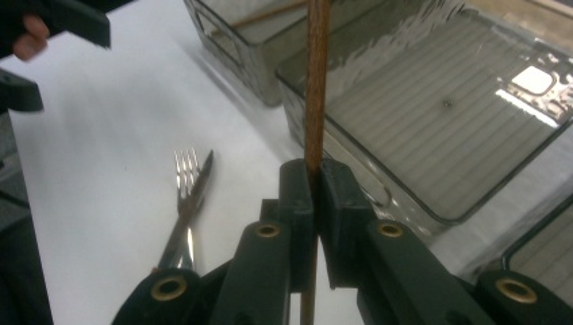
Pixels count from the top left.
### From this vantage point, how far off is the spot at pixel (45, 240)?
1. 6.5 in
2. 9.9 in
2.

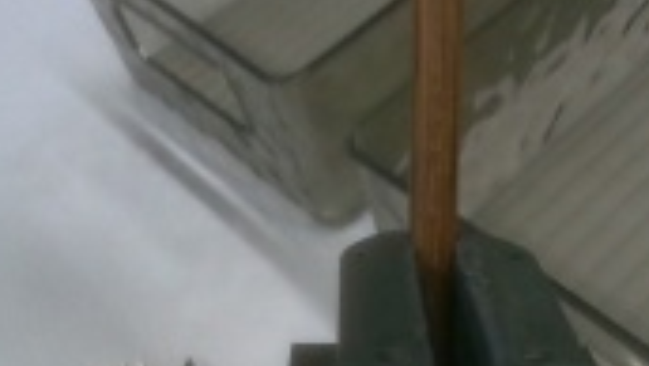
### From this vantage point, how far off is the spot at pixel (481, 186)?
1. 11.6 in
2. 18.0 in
1.

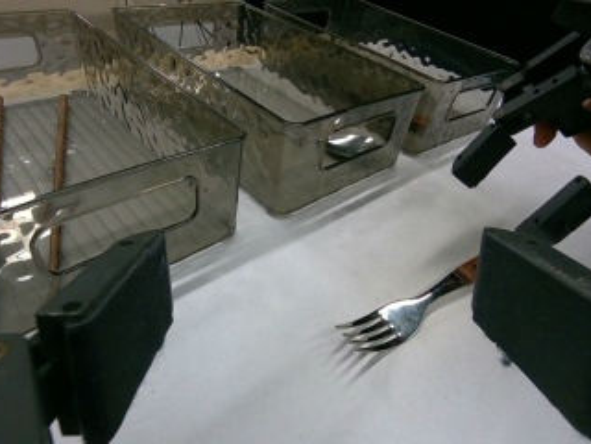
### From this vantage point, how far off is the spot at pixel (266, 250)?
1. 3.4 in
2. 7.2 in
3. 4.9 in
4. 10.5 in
4.

